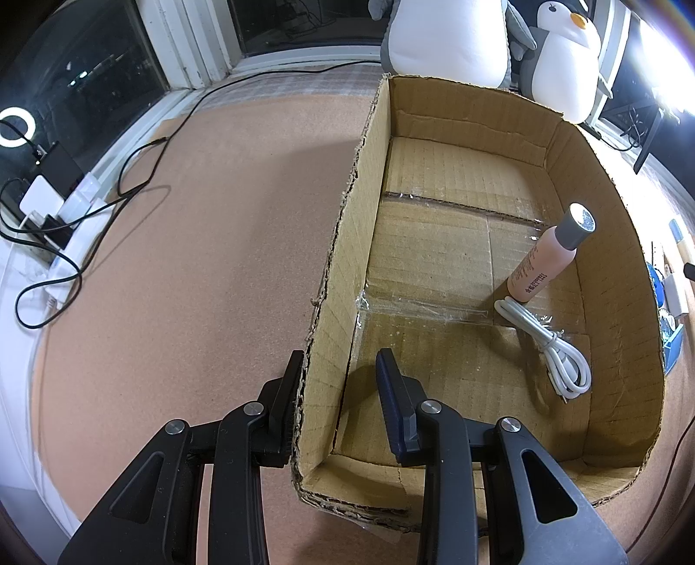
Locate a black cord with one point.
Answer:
(143,173)

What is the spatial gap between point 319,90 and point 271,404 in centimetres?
35.7

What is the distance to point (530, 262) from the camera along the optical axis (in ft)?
0.367

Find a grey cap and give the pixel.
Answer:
[575,227]

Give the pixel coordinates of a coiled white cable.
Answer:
(552, 347)

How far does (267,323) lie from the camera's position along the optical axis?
0.485 feet

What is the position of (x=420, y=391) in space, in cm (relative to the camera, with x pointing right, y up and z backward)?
(2.8, -3.6, -8.9)

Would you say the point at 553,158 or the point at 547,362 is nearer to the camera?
the point at 547,362

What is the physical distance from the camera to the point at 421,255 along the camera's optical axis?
0.155m

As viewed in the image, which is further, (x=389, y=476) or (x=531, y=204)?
(x=531, y=204)

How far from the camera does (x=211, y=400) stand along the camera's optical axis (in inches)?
5.15

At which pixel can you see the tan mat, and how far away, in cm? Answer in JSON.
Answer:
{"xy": [195, 283], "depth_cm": 16.4}

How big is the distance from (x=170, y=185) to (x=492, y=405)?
0.320m

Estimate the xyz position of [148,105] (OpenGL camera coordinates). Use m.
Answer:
(-0.343, 0.327, -0.292)

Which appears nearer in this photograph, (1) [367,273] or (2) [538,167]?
(1) [367,273]

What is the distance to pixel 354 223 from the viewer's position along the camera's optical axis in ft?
0.367

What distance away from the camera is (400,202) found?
17.3cm

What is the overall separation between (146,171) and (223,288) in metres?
0.233

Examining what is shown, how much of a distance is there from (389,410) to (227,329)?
10.7 cm

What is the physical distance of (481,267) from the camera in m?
0.148

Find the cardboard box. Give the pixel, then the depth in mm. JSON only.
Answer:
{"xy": [347, 243], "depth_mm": 105}

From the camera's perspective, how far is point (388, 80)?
0.527 feet
